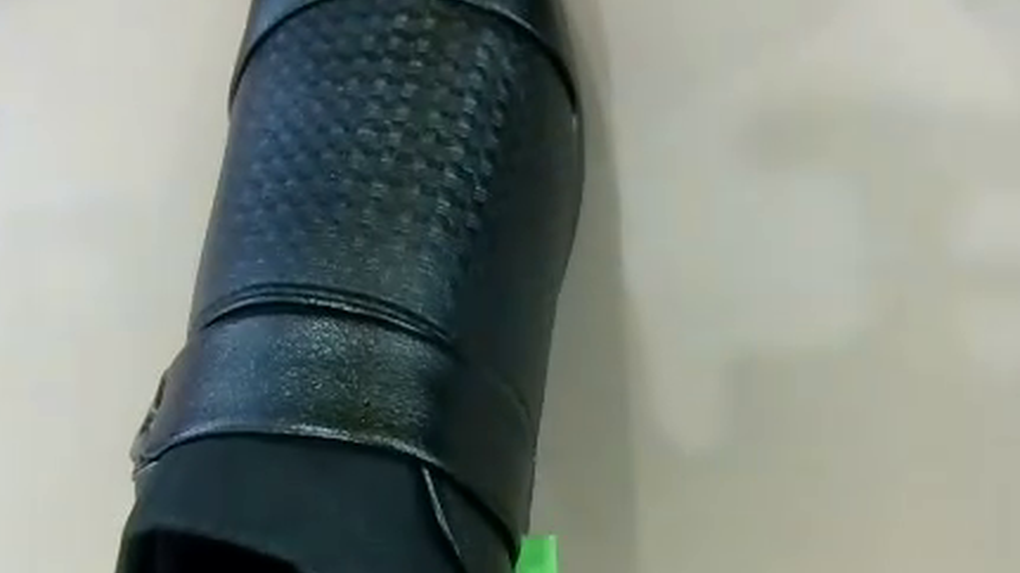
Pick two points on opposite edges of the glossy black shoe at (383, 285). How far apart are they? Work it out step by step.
Physical size ≈ 6.1 cm
Edges: (205, 259), (551, 311)
Apparent size = √((551 - 205)² + (311 - 259)²) = 350 px
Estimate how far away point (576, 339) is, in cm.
21.8
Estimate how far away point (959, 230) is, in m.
0.182
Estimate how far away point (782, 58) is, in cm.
19.0
